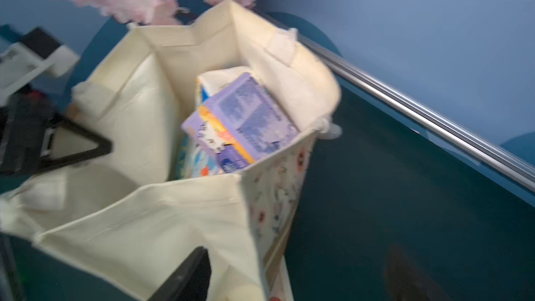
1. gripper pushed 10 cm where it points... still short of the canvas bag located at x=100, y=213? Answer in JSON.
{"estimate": false}
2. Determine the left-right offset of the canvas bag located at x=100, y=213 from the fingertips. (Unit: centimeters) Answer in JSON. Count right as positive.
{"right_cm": -15.2}
